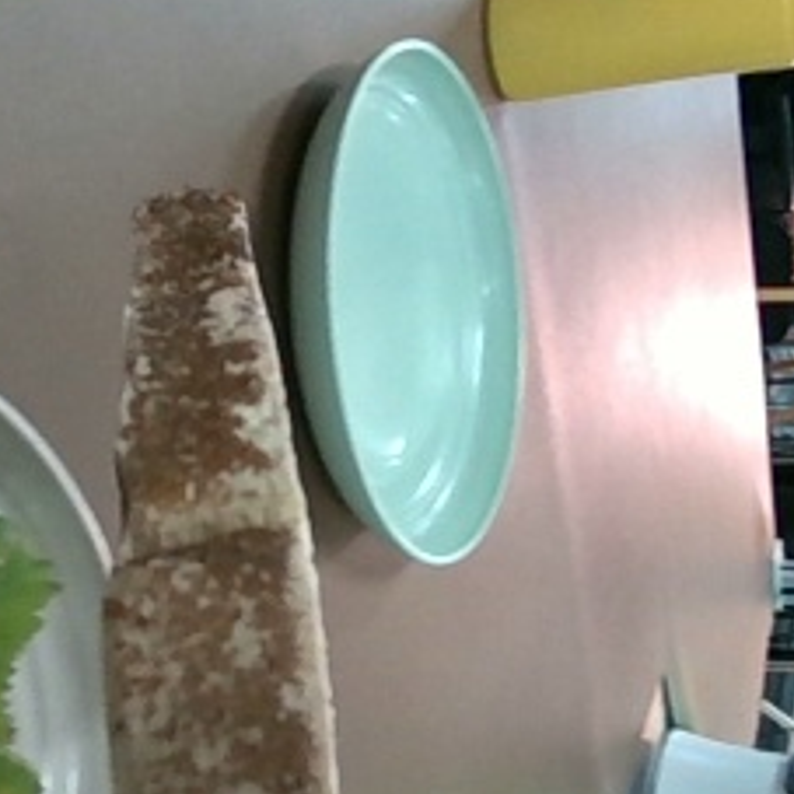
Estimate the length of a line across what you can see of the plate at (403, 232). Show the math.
True span: about 19.7 cm
Edge pixels: (407, 40), (407, 550)
Span in the image = 550 - 40 = 510 px
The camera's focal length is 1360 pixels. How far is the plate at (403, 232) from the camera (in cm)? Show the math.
Depth = focal length * true span / span in the image = 1360 * 19.7 / 510 = 52.5 cm
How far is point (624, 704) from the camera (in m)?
0.91
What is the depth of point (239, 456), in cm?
13.9
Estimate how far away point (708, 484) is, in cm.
123.3
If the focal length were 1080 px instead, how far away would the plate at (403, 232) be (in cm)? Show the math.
Depth = focal length * true span / span in the image = 1080 * 19.7 / 510 = 41.7 cm
